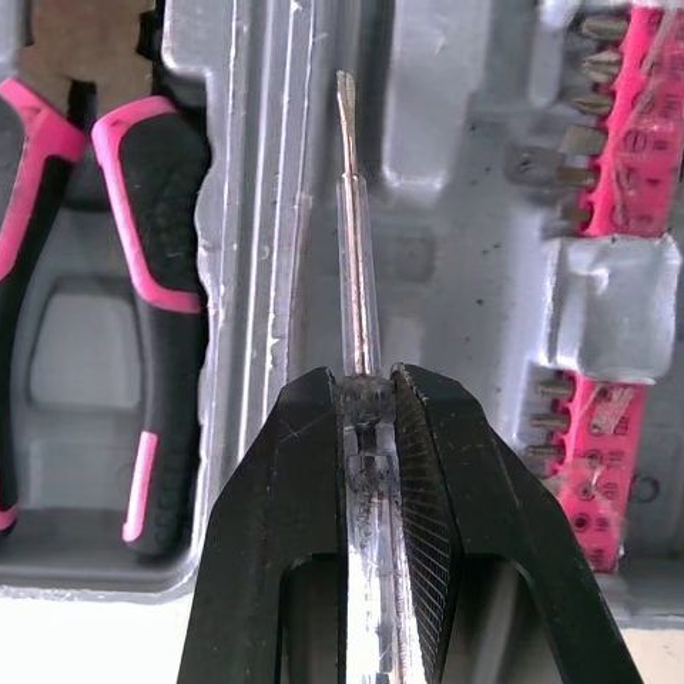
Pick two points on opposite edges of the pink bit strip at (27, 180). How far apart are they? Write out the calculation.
Real size ≈ 3.6 cm
Edges: (6, 275), (45, 101)
Size in pixels = √((45 - 6)² + (275 - 101)²) = 178 px
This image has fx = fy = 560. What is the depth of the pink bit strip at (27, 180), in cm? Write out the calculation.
Depth = focal length × real size / size in pixels = 560 × 3.6 / 178 = 11.3 cm
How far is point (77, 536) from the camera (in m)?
0.127
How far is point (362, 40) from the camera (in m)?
0.115
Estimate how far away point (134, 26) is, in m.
0.110
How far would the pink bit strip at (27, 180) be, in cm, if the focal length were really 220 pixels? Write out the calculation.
Depth = focal length × real size / size in pixels = 220 × 3.6 / 178 = 4.4 cm
